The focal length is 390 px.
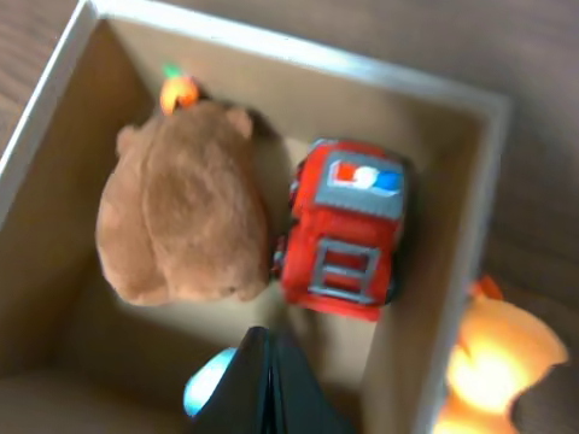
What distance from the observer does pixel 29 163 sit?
0.514 feet

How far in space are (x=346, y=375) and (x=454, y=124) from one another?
0.149 m

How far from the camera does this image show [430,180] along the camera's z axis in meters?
0.217

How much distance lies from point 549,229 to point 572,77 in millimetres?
109

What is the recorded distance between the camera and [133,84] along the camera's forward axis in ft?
0.710

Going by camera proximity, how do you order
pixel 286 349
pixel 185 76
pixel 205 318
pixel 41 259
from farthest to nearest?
pixel 205 318 > pixel 185 76 > pixel 41 259 > pixel 286 349

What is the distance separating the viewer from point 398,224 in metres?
0.185

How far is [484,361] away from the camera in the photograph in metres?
0.197

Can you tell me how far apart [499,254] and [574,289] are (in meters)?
0.048

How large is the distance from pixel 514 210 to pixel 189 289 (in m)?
0.211

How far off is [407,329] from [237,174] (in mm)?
105

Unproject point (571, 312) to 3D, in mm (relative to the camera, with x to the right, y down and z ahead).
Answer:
(171, 58, 247)

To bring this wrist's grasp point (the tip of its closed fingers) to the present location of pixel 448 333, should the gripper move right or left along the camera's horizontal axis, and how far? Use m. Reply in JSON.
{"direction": "right", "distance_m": 0.064}

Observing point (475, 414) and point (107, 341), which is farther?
point (107, 341)

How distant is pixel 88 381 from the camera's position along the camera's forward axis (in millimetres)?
223

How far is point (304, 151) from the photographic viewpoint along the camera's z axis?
0.254 meters

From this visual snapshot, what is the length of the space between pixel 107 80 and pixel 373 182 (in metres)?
0.141

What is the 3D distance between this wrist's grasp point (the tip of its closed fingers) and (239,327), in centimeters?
14.4

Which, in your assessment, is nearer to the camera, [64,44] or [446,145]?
[64,44]

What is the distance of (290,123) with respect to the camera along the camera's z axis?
0.760 ft

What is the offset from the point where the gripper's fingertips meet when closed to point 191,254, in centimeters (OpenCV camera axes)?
(-3.5, -1.9, 6.7)

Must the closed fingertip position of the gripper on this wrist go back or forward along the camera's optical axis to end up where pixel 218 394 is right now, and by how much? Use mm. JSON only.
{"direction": "back", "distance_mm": 30}

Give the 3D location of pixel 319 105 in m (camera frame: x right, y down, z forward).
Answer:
(0.015, -0.057, 0.202)

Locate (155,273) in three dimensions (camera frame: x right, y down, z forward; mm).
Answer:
(-55, 23, 158)

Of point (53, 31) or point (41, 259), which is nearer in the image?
point (41, 259)

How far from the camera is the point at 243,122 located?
0.678 ft

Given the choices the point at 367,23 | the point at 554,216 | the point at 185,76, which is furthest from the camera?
the point at 367,23
